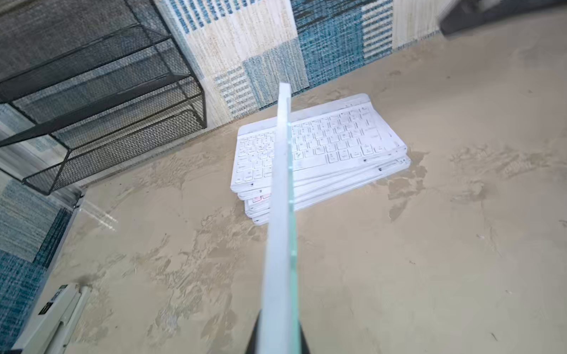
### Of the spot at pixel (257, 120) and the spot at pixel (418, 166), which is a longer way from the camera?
The spot at pixel (257, 120) is more distant.

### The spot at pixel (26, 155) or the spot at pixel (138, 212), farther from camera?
It would be the spot at pixel (26, 155).

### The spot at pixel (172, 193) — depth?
About 17.0 inches.

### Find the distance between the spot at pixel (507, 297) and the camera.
Around 8.8 inches.

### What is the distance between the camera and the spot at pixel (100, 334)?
Roughly 12.8 inches.

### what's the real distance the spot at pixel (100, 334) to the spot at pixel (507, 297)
Roughly 18.3 inches in a straight line.

